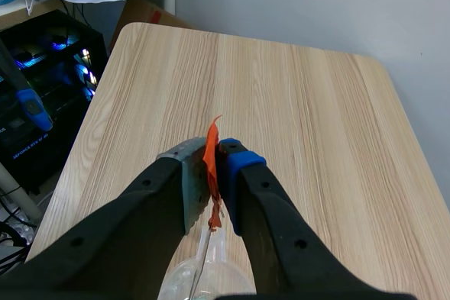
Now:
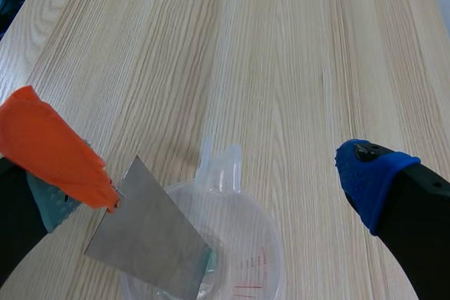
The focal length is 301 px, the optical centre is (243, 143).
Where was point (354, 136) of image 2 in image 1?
[323, 201]
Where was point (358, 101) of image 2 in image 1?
[325, 171]
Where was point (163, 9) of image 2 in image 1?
[169, 125]
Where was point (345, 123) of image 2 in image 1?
[315, 191]
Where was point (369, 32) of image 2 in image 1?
[330, 112]
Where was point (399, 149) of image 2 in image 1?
[362, 205]
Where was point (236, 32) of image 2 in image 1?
[224, 132]
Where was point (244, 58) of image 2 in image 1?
hidden
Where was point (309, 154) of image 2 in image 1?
hidden
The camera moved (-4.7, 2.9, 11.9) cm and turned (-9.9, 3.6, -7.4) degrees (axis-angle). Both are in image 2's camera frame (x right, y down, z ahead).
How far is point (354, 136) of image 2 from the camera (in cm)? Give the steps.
In image 1: (323, 201)
Lens distortion: small
Corrected for the turn = (323, 201) rotated by (9.9, -3.6, 7.4) degrees = (297, 156)
Shift in x = 297 - 354 = -57 px
Pixels from centre = 297 - 243 = 54 px
Depth = (focal length · move right - pixels from centre · move ahead) / shift = (301 · (-4.7) - 54 · 11.9) / (-57) = (-1414.7 - 642.6) / (-57) = -2057.3 / (-57) = 36.1 cm
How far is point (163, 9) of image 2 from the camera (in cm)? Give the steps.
In image 1: (169, 125)
Lens distortion: small
Corrected for the turn = (169, 125) rotated by (9.9, -3.6, 7.4) degrees = (153, 60)
Shift in y = 60 - 9 = 51 px
Pixels from centre = 60 - 143 = -83 px
Depth = (focal length · move down - pixels from centre · move ahead) / shift = (301 · 2.9 - (-83) · 11.9) / 51 = (872.9 - (-987.7)) / 51 = 1860.6 / 51 = 36.5 cm
